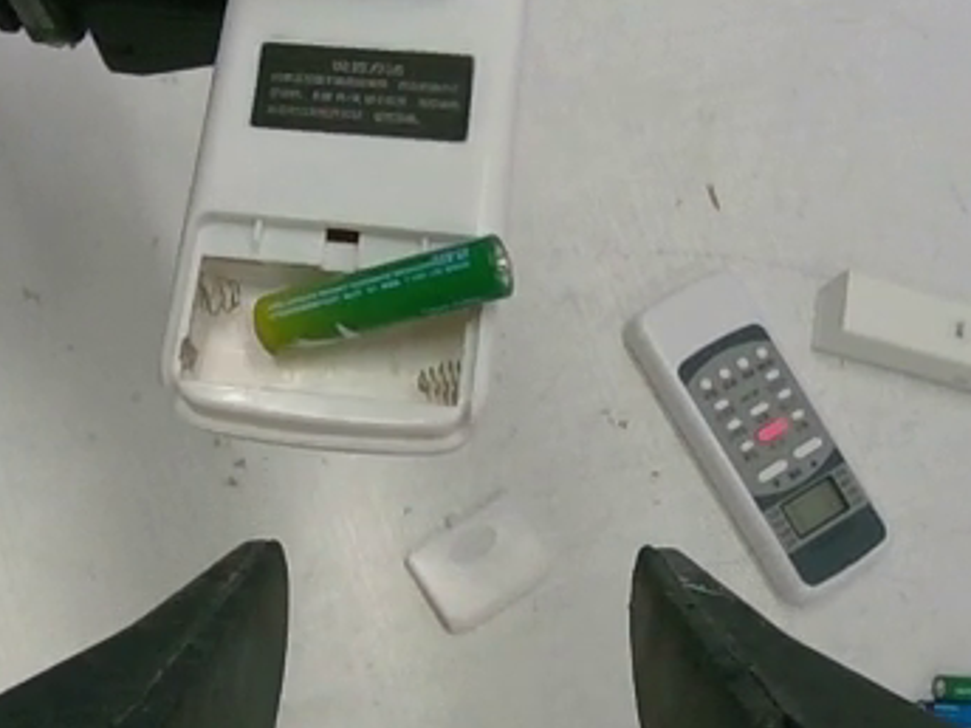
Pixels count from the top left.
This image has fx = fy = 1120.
**The long white remote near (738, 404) is staying where it is; to get the green battery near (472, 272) there, must it go farther from the camera or closer to it?
A) closer
B) farther**
B

**Is the green battery more than 2 cm from where the gripper's forward line would pass?
A) No
B) Yes**
A

**What horizontal direction, left or right, takes the long white remote to the green battery in this picture?
A) left
B) right**
A

**in the picture, is the green battery down or up relative to the long white remote?
A) down
B) up**
B

